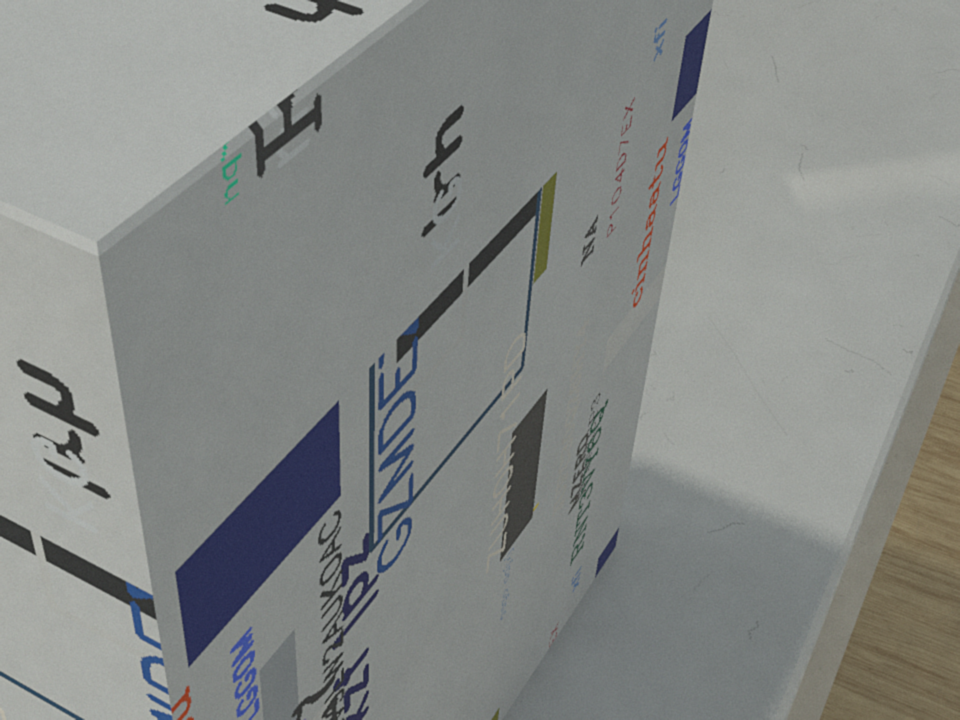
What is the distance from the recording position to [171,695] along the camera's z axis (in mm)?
174

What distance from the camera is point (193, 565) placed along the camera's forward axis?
16.7 cm

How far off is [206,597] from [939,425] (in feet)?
4.540

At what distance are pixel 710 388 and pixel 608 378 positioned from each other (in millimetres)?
126

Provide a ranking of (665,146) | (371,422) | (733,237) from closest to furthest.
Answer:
(371,422) → (665,146) → (733,237)

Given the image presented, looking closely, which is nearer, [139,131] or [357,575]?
[139,131]

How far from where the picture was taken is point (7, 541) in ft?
0.562

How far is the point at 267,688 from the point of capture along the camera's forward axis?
0.657 ft

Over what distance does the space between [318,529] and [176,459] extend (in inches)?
1.75

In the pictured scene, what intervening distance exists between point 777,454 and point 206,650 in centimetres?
25.5

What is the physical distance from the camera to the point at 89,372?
0.140 metres

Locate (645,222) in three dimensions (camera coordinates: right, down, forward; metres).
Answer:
(0.033, -0.027, 0.284)

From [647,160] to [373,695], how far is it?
0.110 meters

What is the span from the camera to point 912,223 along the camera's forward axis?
490 mm

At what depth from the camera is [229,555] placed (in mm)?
174

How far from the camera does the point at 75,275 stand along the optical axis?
13.2 cm

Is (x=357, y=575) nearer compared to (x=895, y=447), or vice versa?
(x=357, y=575)

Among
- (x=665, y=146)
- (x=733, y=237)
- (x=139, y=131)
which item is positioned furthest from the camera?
(x=733, y=237)

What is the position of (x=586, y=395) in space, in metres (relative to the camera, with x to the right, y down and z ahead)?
(0.022, 0.007, 0.293)

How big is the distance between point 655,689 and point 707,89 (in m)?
0.279

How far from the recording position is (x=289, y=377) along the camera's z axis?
6.72 inches

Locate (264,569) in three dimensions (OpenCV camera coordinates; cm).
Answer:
(-2.8, 2.7, 18.5)
